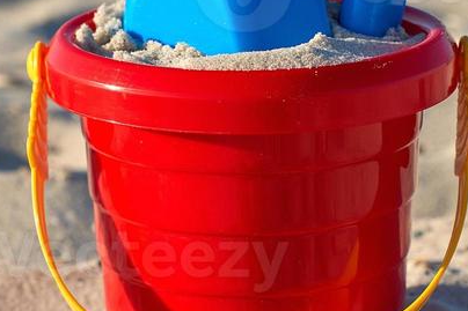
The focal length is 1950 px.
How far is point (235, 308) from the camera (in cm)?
75.7
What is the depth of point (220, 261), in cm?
75.0
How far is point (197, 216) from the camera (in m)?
0.744
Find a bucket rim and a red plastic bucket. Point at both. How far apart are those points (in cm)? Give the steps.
Bucket rim: at (256, 87), depth ≈ 72.0 cm
Red plastic bucket: at (254, 202), depth ≈ 73.9 cm
Gap across the image ≈ 4.5 cm
Depth gap = 73.9 - 72.0 = 1.9 cm
Total distance = √(gap across the image² + depth gap²) = √(4.5² + 1.9²) = 4.9 cm
